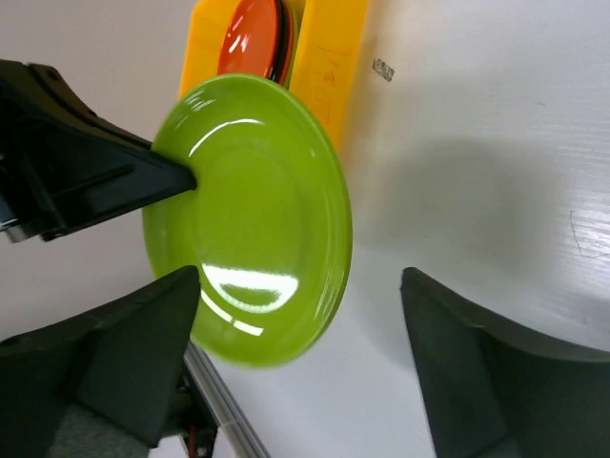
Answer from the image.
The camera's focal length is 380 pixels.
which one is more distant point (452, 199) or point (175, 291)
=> point (452, 199)
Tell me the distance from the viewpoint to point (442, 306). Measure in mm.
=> ~100 millimeters
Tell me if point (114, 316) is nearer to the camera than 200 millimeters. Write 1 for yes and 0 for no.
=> 1
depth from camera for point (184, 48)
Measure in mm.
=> ~711 millimeters
